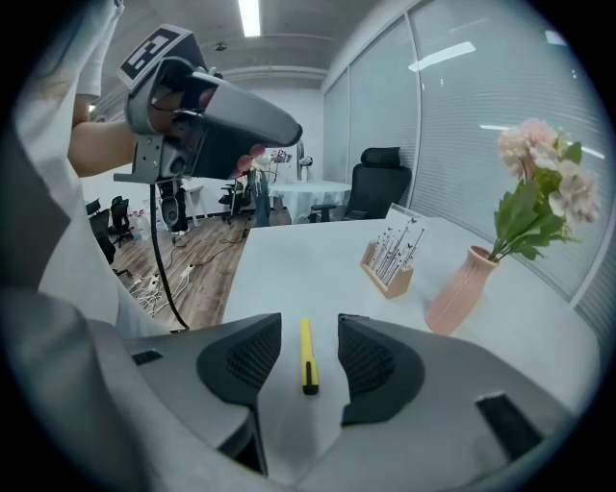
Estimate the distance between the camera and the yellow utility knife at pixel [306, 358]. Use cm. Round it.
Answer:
14 cm
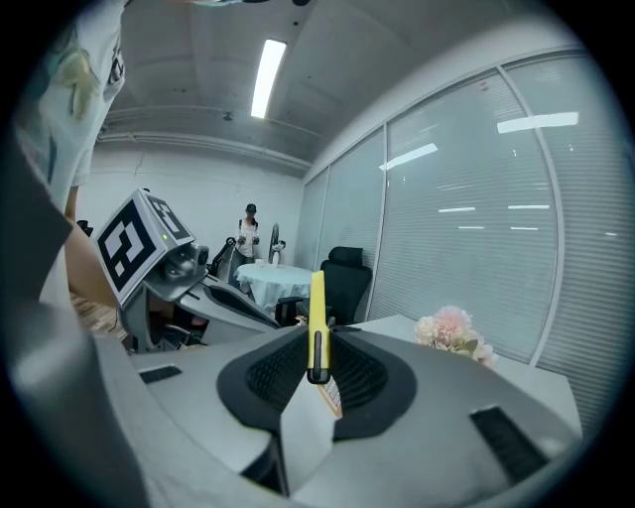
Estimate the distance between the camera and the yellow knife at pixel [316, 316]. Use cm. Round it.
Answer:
12 cm
